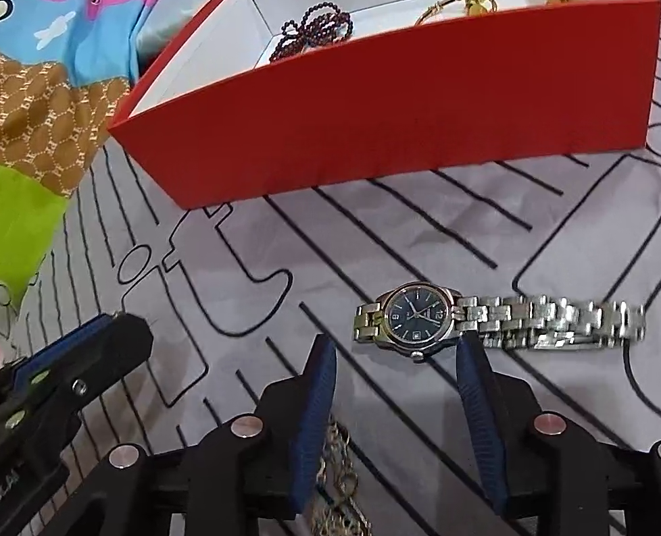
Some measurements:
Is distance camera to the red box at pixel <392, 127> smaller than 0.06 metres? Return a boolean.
False

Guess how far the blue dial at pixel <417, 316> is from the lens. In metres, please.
0.129

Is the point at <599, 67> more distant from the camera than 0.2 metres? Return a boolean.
False

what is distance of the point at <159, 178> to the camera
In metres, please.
0.197

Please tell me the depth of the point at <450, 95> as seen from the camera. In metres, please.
0.126

